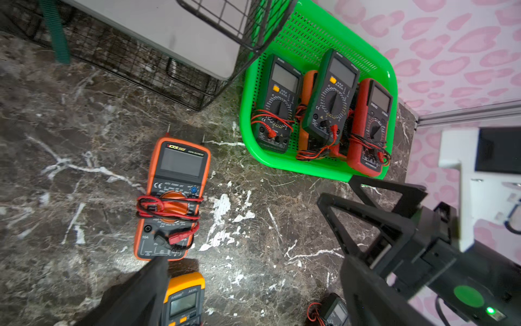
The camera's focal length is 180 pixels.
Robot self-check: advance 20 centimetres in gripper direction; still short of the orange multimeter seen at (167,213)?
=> No
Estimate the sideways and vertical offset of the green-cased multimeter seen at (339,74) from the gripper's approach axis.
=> 16.9 centimetres right, then 7.2 centimetres up
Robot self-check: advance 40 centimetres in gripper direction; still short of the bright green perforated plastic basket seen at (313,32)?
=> No
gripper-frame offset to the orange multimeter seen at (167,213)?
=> 12.2 centimetres left, then 8.6 centimetres down, then 13.6 centimetres forward
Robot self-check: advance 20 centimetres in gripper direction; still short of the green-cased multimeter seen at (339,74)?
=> Yes
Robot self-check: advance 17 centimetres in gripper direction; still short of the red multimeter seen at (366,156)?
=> Yes
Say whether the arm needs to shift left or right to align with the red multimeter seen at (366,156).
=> Right
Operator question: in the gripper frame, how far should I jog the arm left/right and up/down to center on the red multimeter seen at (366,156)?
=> 22.9 centimetres right, then 7.0 centimetres down
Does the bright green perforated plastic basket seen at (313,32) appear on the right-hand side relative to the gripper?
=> Yes
